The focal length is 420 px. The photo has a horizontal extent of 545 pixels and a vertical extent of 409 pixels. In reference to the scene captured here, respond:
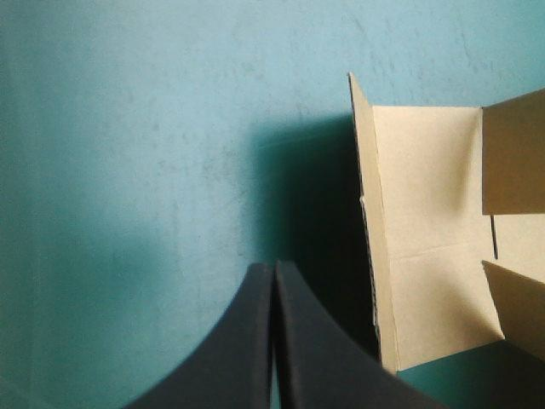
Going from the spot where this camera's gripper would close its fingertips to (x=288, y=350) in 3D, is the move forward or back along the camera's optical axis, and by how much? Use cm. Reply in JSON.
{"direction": "back", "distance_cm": 4.4}

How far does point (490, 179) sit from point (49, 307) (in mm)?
281

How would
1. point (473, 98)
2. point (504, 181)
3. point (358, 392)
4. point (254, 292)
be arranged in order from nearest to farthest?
1. point (358, 392)
2. point (254, 292)
3. point (504, 181)
4. point (473, 98)

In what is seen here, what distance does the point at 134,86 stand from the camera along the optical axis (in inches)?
9.52

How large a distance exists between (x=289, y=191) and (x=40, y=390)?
0.172 m

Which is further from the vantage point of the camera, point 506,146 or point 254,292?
point 506,146

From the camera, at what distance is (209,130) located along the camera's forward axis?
0.842ft

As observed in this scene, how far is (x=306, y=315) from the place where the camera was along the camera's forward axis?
8.7 cm

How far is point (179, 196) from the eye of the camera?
0.804ft

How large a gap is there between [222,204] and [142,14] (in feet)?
0.396

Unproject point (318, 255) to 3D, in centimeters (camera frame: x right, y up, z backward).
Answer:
(3.3, -4.7, -27.6)

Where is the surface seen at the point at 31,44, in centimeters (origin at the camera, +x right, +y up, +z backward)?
(-12.5, 7.3, -22.4)

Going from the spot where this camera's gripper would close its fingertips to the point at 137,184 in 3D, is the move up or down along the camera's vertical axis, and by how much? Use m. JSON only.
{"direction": "up", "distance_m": 0.031}

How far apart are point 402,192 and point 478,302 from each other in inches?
3.94

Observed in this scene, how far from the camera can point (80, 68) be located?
23.2 cm

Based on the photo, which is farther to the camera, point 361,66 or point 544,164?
point 361,66

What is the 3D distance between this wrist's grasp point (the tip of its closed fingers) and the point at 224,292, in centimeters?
13.7

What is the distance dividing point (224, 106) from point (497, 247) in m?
0.221

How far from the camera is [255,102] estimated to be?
270mm

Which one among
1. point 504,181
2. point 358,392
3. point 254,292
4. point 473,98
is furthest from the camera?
point 473,98

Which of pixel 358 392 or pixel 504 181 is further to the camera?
pixel 504 181

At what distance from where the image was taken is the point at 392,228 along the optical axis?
0.273 metres

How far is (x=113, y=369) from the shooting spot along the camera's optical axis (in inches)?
8.79

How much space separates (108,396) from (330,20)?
0.271 m

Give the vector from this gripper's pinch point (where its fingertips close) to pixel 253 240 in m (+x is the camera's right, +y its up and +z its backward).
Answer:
(-0.011, -0.004, -0.140)

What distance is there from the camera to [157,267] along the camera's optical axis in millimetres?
237

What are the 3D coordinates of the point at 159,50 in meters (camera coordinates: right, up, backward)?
(-0.064, 0.078, -0.250)
